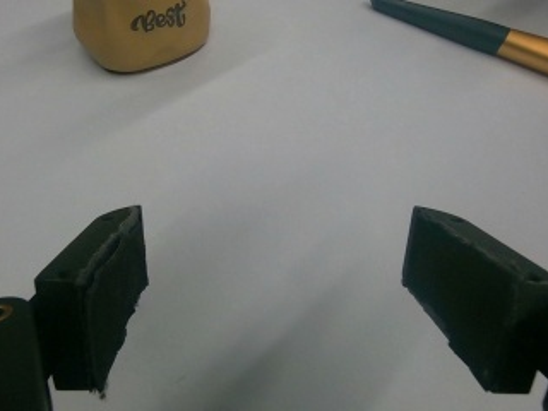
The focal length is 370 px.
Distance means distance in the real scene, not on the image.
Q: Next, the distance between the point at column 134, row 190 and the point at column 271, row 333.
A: Going straight from the point at column 134, row 190 to the point at column 271, row 333 covers 9.6 cm.
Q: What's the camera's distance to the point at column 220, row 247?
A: Relative to the camera, the point at column 220, row 247 sits at a depth of 16.9 cm.
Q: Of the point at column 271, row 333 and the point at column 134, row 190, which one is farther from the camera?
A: Of the point at column 134, row 190 and the point at column 271, row 333, the one farther from the camera is the point at column 134, row 190.
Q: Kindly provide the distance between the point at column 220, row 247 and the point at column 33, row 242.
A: The actual distance between the point at column 220, row 247 and the point at column 33, row 242 is close to 8.6 cm.
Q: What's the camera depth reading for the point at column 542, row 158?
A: The camera depth at the point at column 542, row 158 is 21.8 cm.
